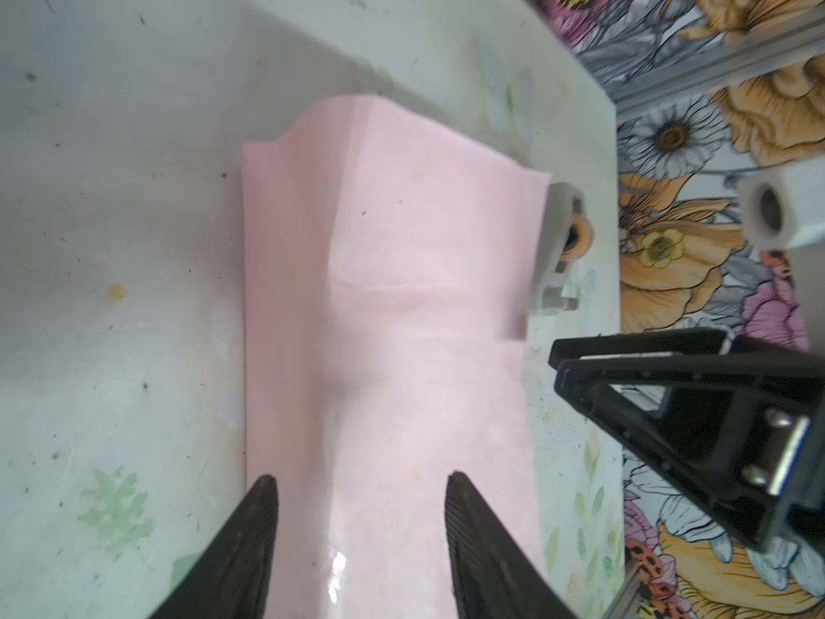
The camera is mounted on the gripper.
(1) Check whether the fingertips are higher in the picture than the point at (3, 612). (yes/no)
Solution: Yes
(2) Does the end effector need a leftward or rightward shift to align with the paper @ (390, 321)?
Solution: Right
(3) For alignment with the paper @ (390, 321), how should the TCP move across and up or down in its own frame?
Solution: Right by 0.4 in, up by 0.9 in
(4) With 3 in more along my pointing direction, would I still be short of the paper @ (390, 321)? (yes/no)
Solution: No
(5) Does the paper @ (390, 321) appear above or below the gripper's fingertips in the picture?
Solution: Above
